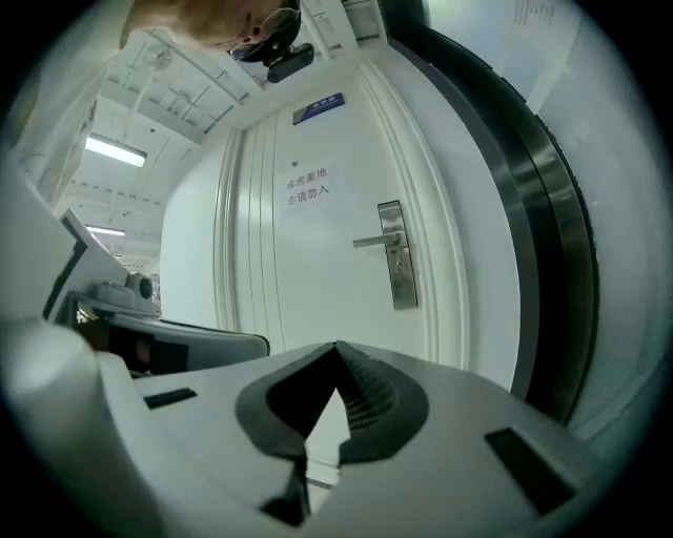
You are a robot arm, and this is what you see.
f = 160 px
Give the depth of the silver lever-handled door lock at pixel (399, 269) relative to the camera. Roughly is fine. Tell me briefly. Answer: Maybe 453 mm.
Give the depth of the white panelled door at pixel (315, 283) relative to the camera. Roughly is fine. Tell me briefly. Answer: Maybe 557 mm.
Give the depth of the spot at (400, 145) relative to the camera. Roughly is fine. Tell me briefly. Answer: Maybe 449 mm.
Give the depth of the spot at (347, 286) relative to the camera. Roughly is fine. Tell me briefly. Answer: Maybe 516 mm.
Give the depth of the spot at (420, 234) relative to the camera. Roughly is fine. Tell me briefly. Answer: Maybe 417 mm.
